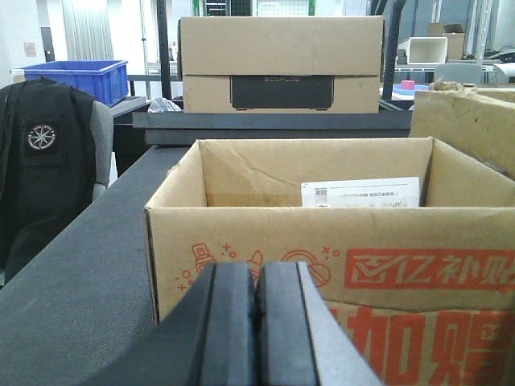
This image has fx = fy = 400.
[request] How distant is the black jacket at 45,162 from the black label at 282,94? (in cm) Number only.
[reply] 68.4
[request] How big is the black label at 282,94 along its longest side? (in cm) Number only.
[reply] 25.0
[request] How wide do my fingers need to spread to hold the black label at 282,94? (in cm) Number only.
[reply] 7.6
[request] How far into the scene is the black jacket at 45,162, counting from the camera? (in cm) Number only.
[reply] 111.6
